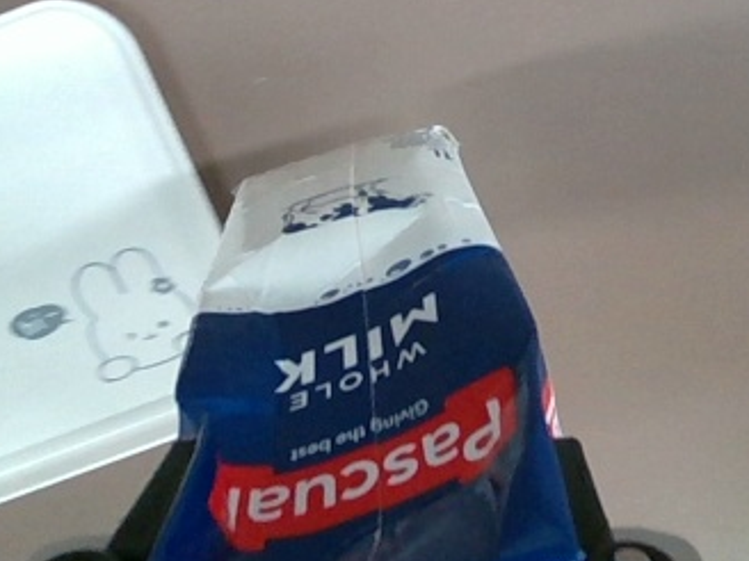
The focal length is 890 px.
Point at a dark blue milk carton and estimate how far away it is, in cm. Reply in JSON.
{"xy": [368, 537], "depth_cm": 12.3}
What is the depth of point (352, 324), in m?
0.171
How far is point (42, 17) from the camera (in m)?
0.384
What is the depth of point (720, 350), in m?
0.474
